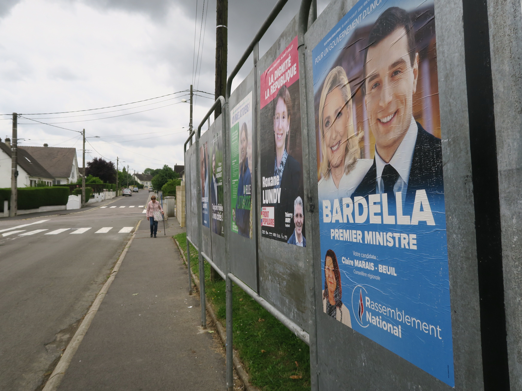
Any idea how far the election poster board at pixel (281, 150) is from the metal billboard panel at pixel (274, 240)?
About 0.61 m.
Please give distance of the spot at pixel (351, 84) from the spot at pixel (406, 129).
About 0.41 m.
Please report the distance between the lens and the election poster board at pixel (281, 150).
About 3.03 m.
